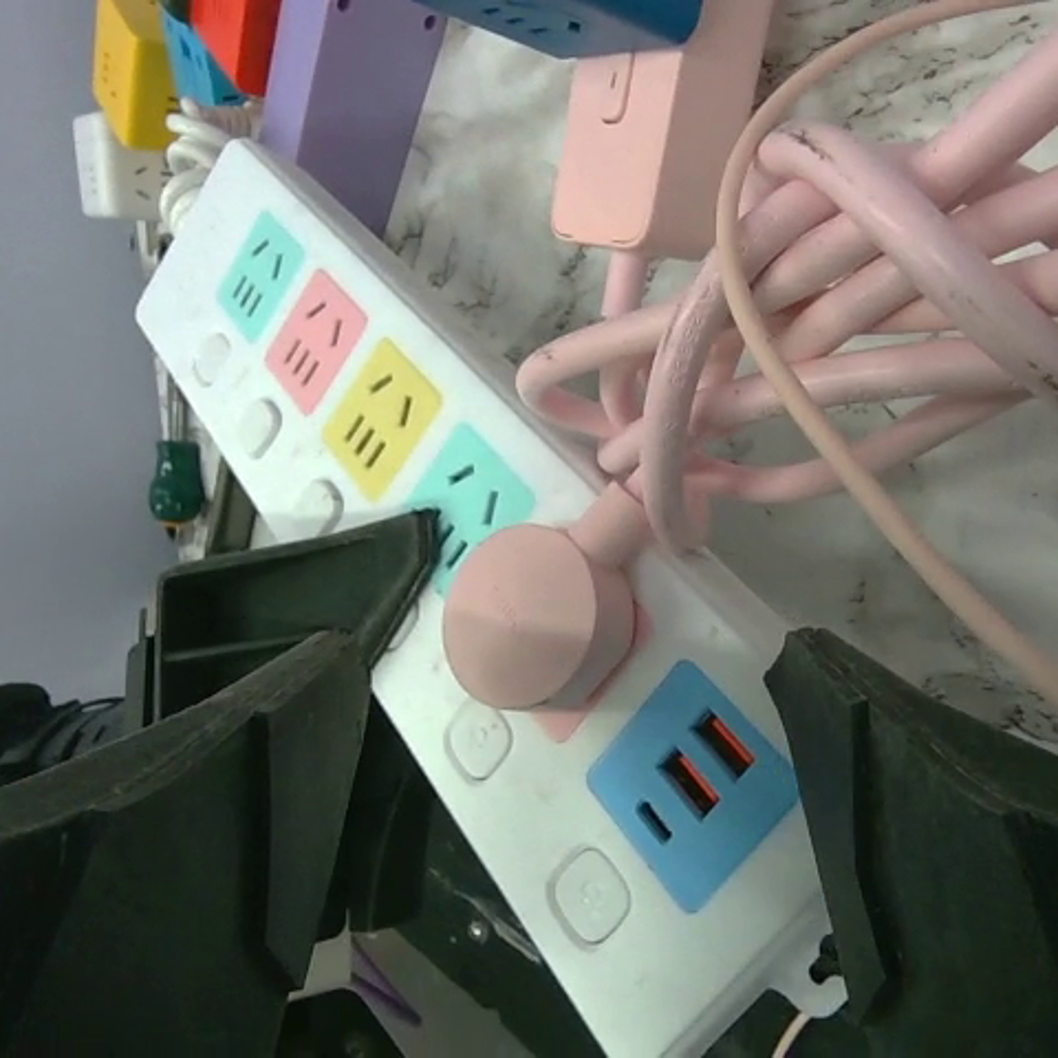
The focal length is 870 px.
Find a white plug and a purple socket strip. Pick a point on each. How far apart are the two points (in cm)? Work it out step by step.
White plug: pixel (122, 181), depth ≈ 49.9 cm
Purple socket strip: pixel (351, 60), depth ≈ 31.8 cm
Gap in the image plane ≈ 19.1 cm
Depth gap = 49.9 − 31.8 = 18.1 cm
Distance = √(gap in the image plane² + depth gap²) = √(19.1² + 18.1²) = 26.3 cm
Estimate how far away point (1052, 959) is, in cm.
6.0
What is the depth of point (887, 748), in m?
0.10
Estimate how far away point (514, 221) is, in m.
0.32
